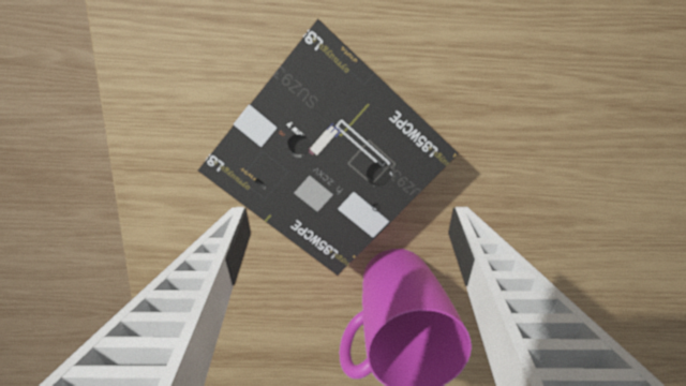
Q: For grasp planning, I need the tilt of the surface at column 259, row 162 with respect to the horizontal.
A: 0°
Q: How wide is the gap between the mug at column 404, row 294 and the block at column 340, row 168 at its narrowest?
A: 0.025 metres
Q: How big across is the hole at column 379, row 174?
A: 0.019 metres
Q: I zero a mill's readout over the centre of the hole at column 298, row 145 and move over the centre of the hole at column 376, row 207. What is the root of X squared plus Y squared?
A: 0.074 metres
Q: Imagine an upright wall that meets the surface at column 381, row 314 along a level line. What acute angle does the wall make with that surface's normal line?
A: 89°
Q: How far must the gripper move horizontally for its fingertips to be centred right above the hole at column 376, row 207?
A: 0.053 metres
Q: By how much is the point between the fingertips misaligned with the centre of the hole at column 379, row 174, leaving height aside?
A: 0.035 metres
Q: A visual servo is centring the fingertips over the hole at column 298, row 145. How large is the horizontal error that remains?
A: 0.029 metres
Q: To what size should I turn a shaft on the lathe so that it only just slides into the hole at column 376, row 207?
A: 0.007 metres
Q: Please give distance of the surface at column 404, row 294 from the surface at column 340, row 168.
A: 0.101 metres
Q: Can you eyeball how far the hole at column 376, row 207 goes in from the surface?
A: 0.003 metres
